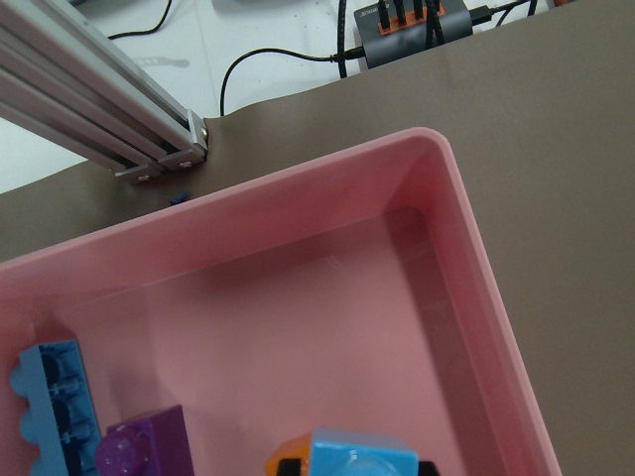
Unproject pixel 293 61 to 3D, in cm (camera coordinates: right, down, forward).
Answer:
(-2.5, -17.4, 45.7)

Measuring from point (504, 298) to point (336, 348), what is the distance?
0.11 m

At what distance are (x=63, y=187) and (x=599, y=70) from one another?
394mm

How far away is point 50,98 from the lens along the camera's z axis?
23.1cm

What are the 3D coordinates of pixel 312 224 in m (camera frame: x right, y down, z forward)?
(-0.004, -0.008, 0.293)

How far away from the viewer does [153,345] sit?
1.064 ft

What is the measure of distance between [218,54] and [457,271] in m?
0.36

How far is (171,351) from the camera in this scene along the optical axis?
320 millimetres

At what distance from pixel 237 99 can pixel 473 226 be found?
33.6 cm

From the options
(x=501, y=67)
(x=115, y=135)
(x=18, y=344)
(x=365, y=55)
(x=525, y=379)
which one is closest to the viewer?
(x=525, y=379)

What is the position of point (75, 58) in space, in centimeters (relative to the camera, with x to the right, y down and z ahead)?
(-11.0, -8.1, 20.7)

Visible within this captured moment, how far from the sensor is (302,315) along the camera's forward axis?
306 millimetres

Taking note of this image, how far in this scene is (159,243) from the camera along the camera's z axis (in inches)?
10.24

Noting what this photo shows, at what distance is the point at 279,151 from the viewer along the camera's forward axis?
1.081 feet

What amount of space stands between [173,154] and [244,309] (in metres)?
0.12

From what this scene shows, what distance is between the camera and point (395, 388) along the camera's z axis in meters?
0.29

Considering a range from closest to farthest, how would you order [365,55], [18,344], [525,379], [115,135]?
[525,379] < [115,135] < [18,344] < [365,55]

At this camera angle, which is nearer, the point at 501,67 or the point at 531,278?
the point at 531,278

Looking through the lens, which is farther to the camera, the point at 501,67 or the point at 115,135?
the point at 501,67

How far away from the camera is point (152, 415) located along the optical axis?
288 mm

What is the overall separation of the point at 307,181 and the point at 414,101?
5.19 inches

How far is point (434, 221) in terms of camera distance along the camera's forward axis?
0.28 metres
